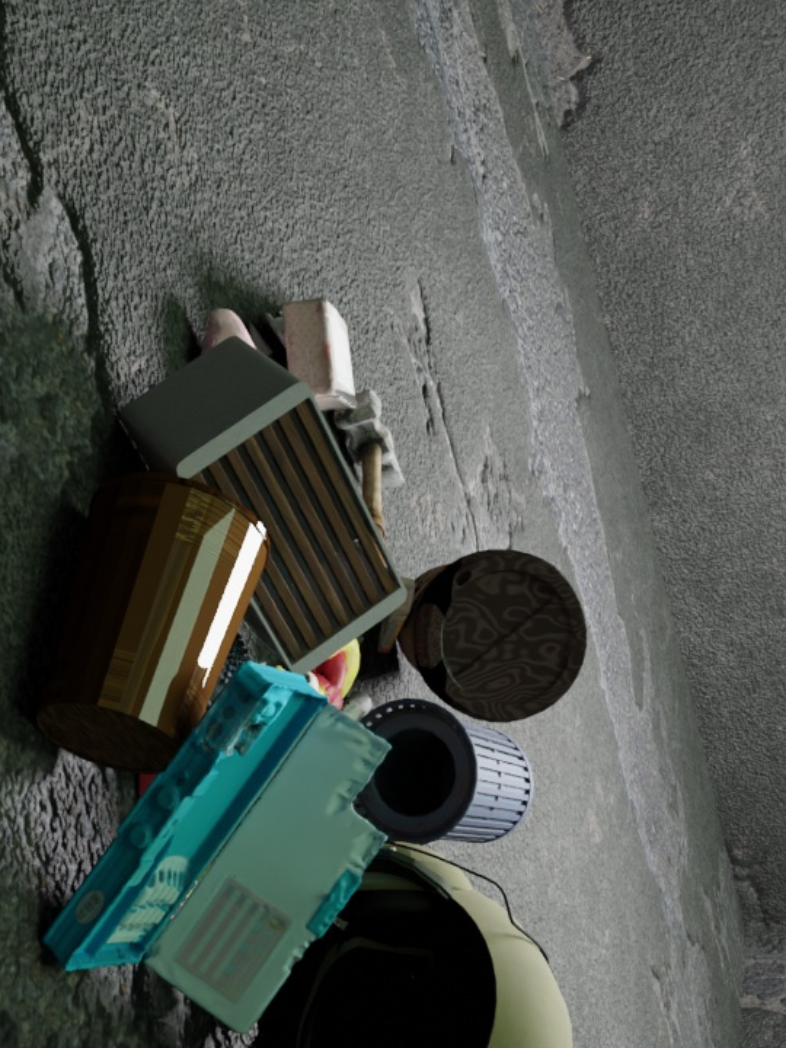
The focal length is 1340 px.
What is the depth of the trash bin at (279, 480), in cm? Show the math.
Edge pixels: (185, 364), (363, 634)
True size across the view ≈ 25.5 cm
Apparent size = √((363 − 185)² + (634 − 364)²) = 323 px
Depth = focal length × true size / apparent size = 1340 × 25.5 / 323 = 105.8 cm
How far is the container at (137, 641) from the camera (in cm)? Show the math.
Edge pixels: (192, 482), (106, 766)
True size across the view ≈ 20.1 cm
Apparent size = √((192 − 106)² + (766 − 482)²) = 297 px
Depth = focal length × true size / apparent size = 1340 × 20.1 / 297 = 90.7 cm
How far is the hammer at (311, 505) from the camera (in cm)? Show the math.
Edge pixels: (293, 303), (309, 646)
True size across the view ≈ 33.2 cm
Apparent size = √((309 − 293)² + (646 − 303)²) = 343 px
Depth = focal length × true size / apparent size = 1340 × 33.2 / 343 = 129.7 cm
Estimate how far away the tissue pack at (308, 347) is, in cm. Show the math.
Edge pixels: (301, 301), (337, 411)
True size across the view ≈ 11.3 cm
Apparent size = √((337 − 301)² + (411 − 301)²) = 116 px
Depth = focal length × true size / apparent size = 1340 × 11.3 / 116 = 130.5 cm
